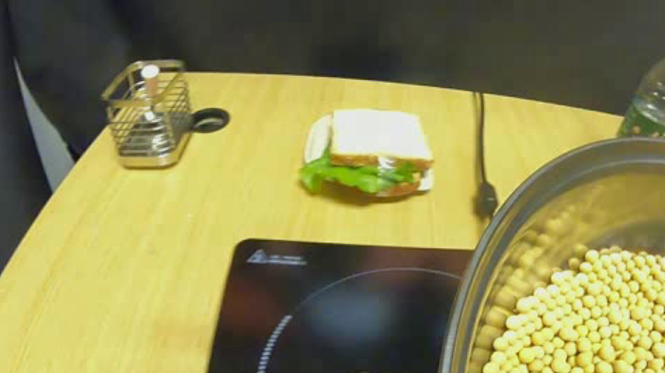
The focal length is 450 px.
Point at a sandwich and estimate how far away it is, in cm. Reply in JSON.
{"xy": [375, 159], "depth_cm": 44.2}
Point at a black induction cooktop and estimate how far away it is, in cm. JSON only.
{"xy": [338, 309], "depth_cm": 29.7}
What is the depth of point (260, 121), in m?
0.557
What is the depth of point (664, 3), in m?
0.506
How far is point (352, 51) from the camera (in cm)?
68.2
